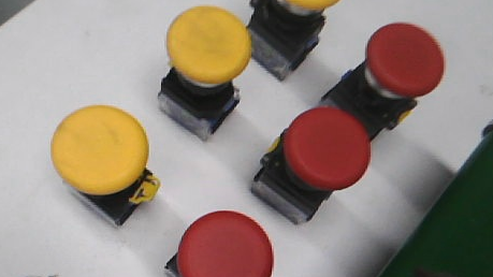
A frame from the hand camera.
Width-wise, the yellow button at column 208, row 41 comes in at 37 mm.
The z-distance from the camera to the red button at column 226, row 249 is 207 mm.
